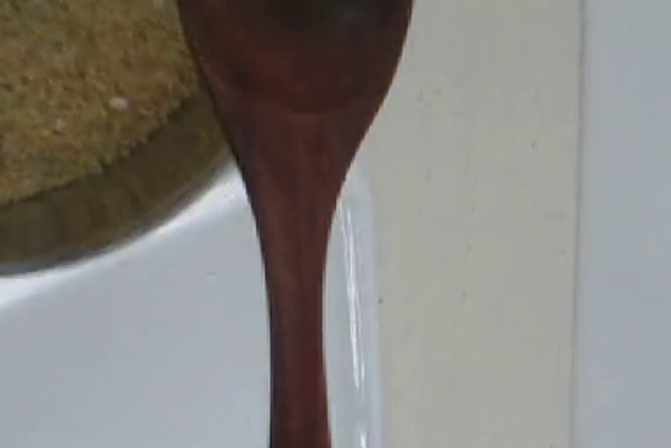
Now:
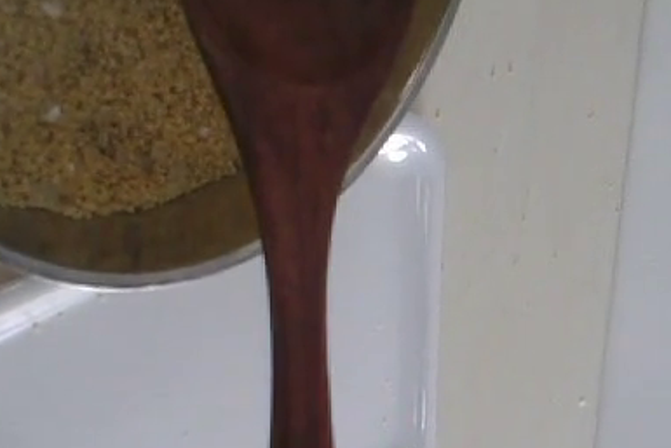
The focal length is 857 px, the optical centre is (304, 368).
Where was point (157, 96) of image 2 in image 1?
[6, 86]
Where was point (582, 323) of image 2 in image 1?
[546, 362]
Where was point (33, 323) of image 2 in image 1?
out of view
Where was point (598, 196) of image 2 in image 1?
[550, 228]
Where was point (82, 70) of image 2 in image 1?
out of view
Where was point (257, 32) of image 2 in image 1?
moved
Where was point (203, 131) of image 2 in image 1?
[58, 124]
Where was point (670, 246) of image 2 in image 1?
[627, 279]
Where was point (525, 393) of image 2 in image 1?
[489, 434]
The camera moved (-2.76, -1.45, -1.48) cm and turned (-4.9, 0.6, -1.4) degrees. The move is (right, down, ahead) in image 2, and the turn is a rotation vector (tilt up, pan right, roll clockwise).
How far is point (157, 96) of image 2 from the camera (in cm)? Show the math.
Match in image 1: (6, 86)
Lens distortion: small
Corrected for the turn = (6, 86) rotated by (4.9, -0.6, 1.4) degrees = (-6, -7)
Disparity in x = -6 - 157 = -163 px
Pixels from centre = -6 - 304 = -310 px
Depth = (focal length * move right - pixels from centre * move ahead) / disparity = (857 * (-2.76) - (-310) * (-1.48)) / (-163) = (-2365.32 - 458.8) / (-163) = -2824.12 / (-163) = 17.3 cm
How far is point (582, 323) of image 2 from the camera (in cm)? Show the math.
Match in image 1: (546, 362)
Lens distortion: small
Corrected for the turn = (546, 362) rotated by (4.9, -0.6, 1.4) degrees = (538, 294)
Disparity in x = 538 - 582 = -44 px
Pixels from centre = 538 - 304 = 234 px
Depth = (focal length * move right - pixels from centre * move ahead) / disparity = (857 * (-2.76) - 234 * (-1.48)) / (-44) = (-2365.32 - (-346.32)) / (-44) = -2019 / (-44) = 45.9 cm
